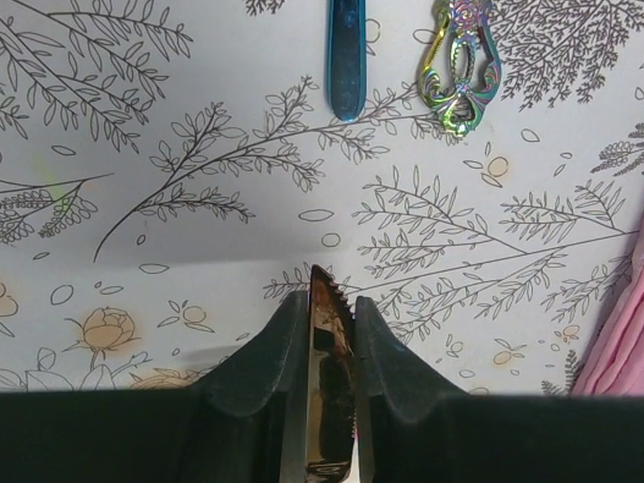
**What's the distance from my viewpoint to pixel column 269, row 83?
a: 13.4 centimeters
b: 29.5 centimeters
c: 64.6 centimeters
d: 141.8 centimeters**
a

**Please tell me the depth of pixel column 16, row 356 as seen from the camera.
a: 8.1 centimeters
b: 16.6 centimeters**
b

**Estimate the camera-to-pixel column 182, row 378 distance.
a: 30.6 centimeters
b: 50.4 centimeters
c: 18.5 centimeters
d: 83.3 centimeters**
c

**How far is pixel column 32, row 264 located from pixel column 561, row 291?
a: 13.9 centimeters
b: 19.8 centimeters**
b

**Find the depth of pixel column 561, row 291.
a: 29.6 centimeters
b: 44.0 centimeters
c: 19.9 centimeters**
c

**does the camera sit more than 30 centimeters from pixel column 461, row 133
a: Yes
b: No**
b

